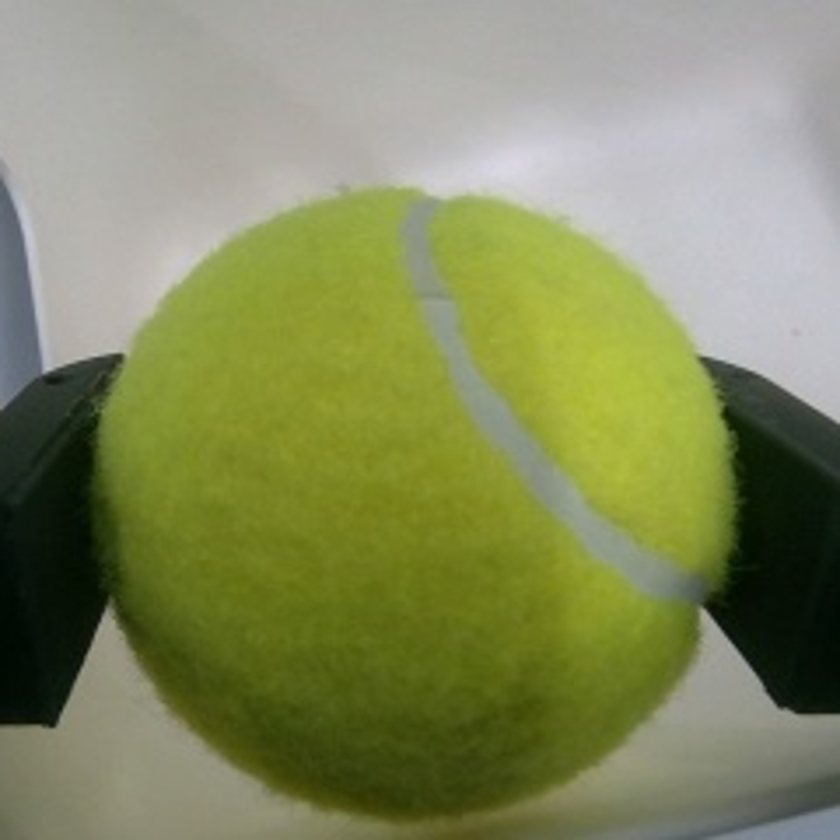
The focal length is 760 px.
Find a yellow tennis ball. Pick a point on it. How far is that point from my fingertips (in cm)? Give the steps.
Where the fingertips would meet: at (394, 478), depth ~ 11.2 cm
Yellow tennis ball: at (414, 467), depth ~ 6.5 cm
Ahead = object depth - fingertip depth = 6.5 - 11.2 = -4.7 cm
Right of the fingertips ~ -0.2 cm
Down from the fingertips ~ -0.4 cm
Distance = sqrt(ahead**2 + right**2 + down**2) = sqrt((-4.7)**2 + (-0.2)**2 + (-0.4)**2) = 4.7 cm
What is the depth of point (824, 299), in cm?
23.1
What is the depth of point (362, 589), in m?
0.06
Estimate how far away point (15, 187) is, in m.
0.16
